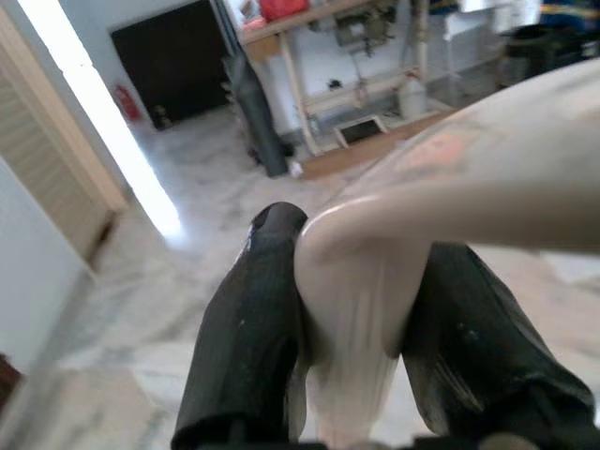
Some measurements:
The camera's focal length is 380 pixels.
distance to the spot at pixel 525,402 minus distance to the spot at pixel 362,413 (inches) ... -1
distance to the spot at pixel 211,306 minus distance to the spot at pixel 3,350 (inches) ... -40
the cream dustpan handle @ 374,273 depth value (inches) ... 2
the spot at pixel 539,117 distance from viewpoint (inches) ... 2
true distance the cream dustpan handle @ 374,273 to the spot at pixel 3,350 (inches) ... 54
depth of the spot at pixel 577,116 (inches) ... 2
